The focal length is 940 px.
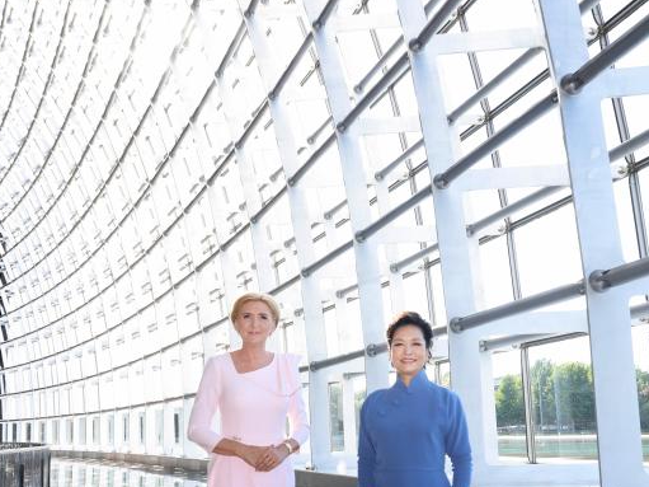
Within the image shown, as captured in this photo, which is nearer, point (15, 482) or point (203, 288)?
point (15, 482)

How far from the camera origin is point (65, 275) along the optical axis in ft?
186

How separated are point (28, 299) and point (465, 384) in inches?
2306

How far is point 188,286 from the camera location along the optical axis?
127ft

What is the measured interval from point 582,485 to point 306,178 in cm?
1009

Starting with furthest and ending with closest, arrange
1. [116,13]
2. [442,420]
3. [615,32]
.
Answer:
1. [116,13]
2. [615,32]
3. [442,420]

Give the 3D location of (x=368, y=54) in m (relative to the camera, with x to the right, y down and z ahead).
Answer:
(1.06, -4.43, 22.60)

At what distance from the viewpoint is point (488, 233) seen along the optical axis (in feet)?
67.5

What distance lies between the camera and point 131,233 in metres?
44.4

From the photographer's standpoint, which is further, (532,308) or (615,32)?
(615,32)

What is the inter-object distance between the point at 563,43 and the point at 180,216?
2335 cm

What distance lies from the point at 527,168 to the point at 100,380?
4414cm

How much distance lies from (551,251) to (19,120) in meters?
35.5

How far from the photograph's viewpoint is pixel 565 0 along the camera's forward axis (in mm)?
11262

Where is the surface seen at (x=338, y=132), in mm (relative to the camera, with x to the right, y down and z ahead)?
(286, -2184, 19009)

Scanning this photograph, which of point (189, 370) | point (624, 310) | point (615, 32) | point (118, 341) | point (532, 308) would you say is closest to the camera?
point (624, 310)

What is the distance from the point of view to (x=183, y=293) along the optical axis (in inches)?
1539

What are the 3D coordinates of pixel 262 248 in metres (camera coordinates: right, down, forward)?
(-1.73, 0.16, 26.24)

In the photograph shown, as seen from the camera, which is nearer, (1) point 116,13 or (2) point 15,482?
(2) point 15,482

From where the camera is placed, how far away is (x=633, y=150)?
47.3 feet

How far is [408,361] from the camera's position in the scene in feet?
13.6

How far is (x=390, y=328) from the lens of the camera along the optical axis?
423 cm

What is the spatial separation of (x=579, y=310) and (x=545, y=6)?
4859mm
